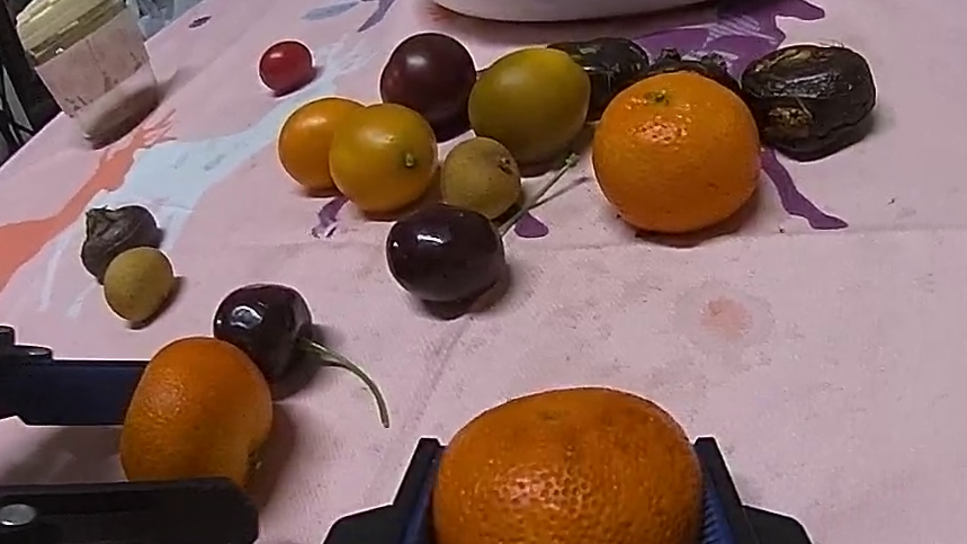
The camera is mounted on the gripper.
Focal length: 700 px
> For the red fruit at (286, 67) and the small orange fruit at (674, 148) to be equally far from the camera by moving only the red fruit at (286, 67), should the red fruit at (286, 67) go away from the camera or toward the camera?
Toward the camera.
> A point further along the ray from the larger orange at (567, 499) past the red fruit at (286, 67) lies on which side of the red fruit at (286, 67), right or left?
Left.
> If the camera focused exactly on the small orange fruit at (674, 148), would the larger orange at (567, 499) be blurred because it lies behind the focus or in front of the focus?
In front of the focus.
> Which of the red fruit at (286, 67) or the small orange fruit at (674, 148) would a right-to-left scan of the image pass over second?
The red fruit.
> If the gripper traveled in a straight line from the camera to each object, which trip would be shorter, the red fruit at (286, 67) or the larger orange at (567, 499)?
The larger orange.
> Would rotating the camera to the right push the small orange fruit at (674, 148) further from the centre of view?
No.
